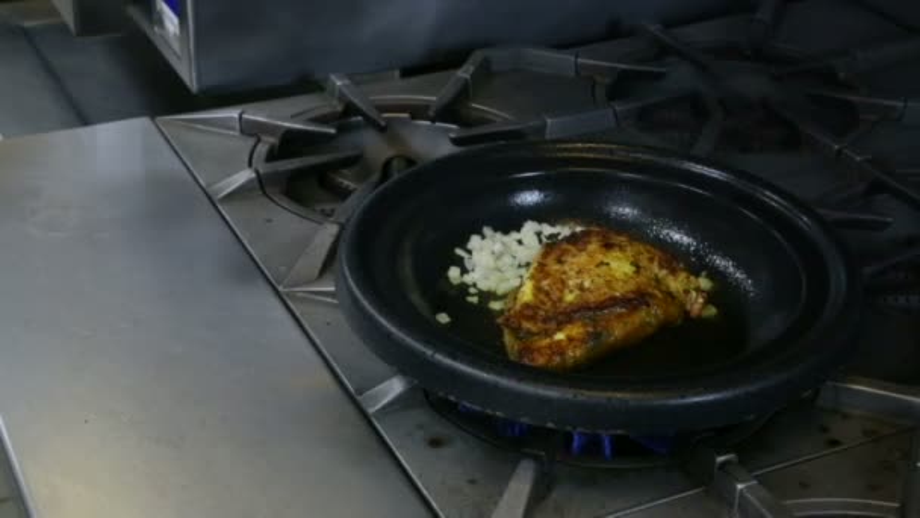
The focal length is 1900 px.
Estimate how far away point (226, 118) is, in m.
1.45
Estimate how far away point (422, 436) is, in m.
1.13
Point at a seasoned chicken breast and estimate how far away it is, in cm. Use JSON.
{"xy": [596, 299], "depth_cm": 120.2}
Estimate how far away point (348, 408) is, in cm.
115.4
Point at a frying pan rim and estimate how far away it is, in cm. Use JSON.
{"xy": [624, 391], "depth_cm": 105.2}
